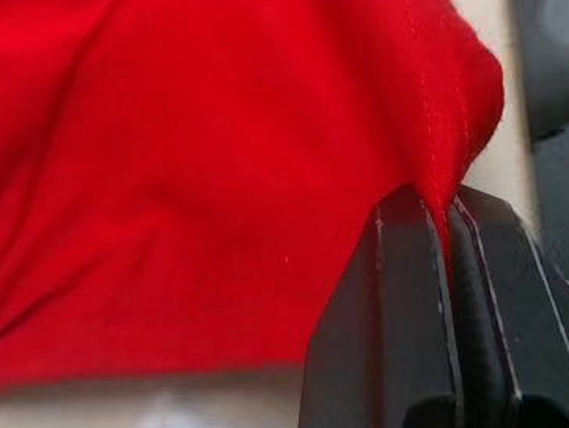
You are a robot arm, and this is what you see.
> Tell me the distance from the viewpoint to the point at (52,255). Reply in plain English.
0.133 m or so.
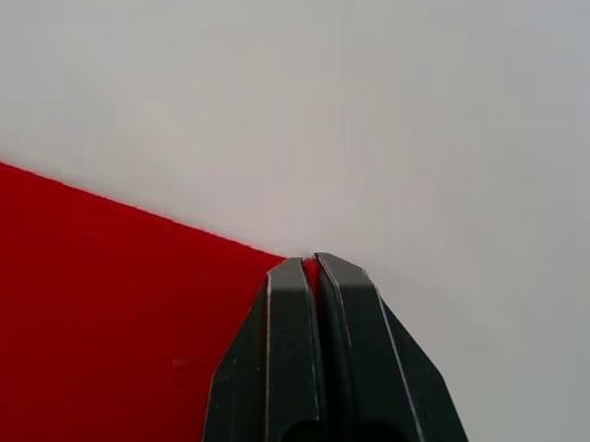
> Tell me the distance from the viewpoint to the point at (135,165). Reply in plain English.
0.110 m or so.
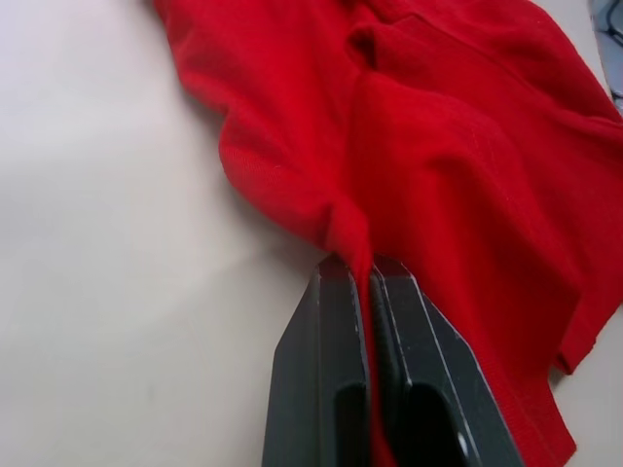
> Tell me the distance from the viewpoint to the point at (567,169). Reply in plain English.
0.143 m or so.
